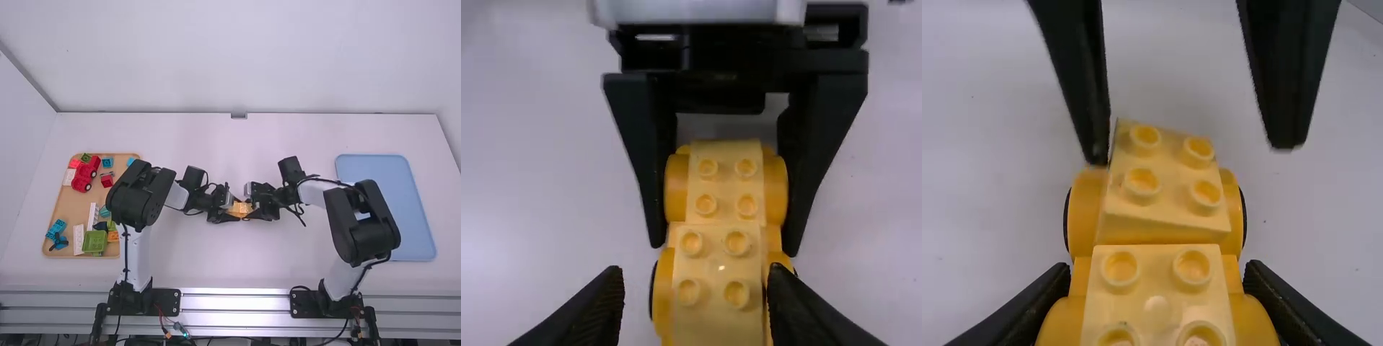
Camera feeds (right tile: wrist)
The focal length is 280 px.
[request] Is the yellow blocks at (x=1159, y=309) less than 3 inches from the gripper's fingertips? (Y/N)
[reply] Y
